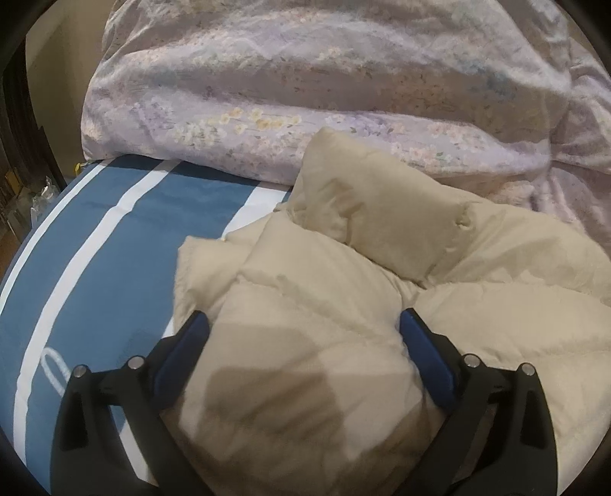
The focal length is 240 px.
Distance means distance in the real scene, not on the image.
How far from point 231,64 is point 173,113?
0.072 metres

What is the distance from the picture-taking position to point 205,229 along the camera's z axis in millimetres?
163

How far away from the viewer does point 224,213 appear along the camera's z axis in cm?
17.4

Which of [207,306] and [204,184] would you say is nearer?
[207,306]

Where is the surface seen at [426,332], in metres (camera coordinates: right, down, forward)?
(0.052, 0.035, 0.085)

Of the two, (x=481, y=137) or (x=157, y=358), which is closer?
(x=157, y=358)

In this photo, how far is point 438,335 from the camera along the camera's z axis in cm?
8.1

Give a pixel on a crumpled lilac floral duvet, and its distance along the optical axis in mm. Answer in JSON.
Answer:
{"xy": [325, 76], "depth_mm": 140}

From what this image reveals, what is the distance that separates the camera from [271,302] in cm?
9.1

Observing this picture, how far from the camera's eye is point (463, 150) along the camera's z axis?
14.1cm

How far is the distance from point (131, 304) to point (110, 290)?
0.025 meters

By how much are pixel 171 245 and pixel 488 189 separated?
0.257 m

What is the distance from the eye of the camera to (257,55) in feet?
0.446

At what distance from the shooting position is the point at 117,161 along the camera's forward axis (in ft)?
0.723

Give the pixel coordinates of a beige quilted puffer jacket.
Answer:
[382, 289]

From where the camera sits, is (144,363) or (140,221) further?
(140,221)

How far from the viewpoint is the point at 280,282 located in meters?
0.095

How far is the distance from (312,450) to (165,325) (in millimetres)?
105

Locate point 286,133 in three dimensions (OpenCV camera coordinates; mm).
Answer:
(-13, -90, 166)
